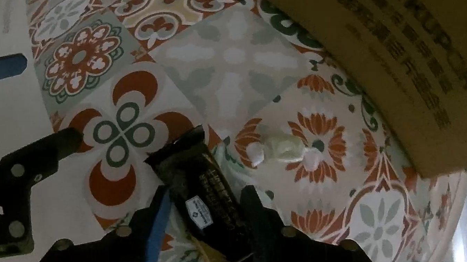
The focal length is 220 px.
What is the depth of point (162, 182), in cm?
12.9
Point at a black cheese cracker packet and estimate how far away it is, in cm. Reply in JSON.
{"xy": [201, 194], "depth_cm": 11.8}
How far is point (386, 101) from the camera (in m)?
0.119
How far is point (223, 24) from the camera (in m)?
0.163
